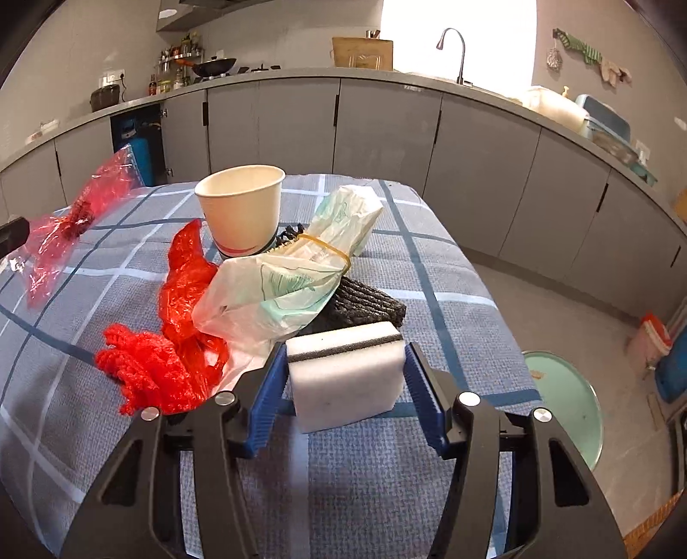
the spot at 186,112 depth - 116 centimetres
the desk at 386,495 depth estimate - 10 centimetres
3D dist the desk at 386,495 to the dark scrubber at 360,303 - 12 centimetres
range to the white sponge at 345,376 - 11 centimetres
closest to lens, the spot at 339,499 or the paper cup at 242,209 - the spot at 339,499
which nearer the dark scrubber at 360,303 vs the spot at 211,156 - the dark scrubber at 360,303
depth to the spot at 542,318 - 92 centimetres
the white plastic bag at 296,275 depth from viewpoint - 16 centimetres
